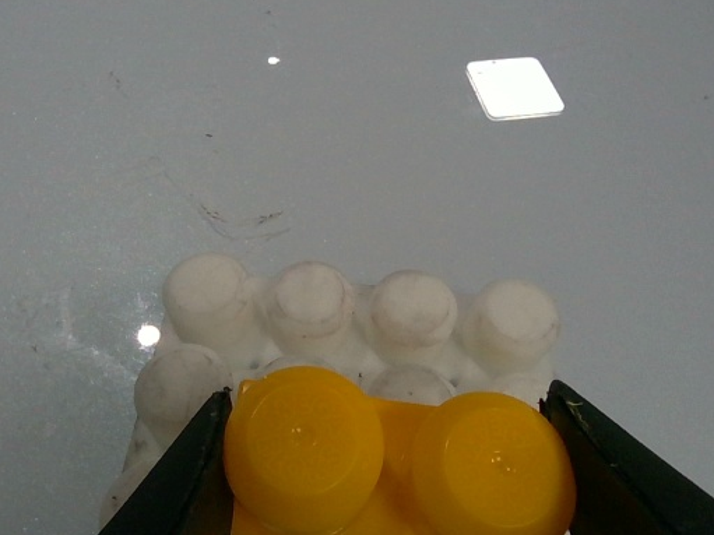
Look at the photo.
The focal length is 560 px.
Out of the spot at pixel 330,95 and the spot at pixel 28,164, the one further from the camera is the spot at pixel 330,95.
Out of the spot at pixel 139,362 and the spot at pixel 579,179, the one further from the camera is the spot at pixel 579,179.
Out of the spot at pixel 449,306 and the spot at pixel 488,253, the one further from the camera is the spot at pixel 488,253.
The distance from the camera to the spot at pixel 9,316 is 0.182m.
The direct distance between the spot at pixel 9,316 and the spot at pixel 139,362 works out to 0.050m.
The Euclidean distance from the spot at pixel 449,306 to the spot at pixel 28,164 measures 0.179m.
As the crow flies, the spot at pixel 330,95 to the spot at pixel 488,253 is 0.107m.
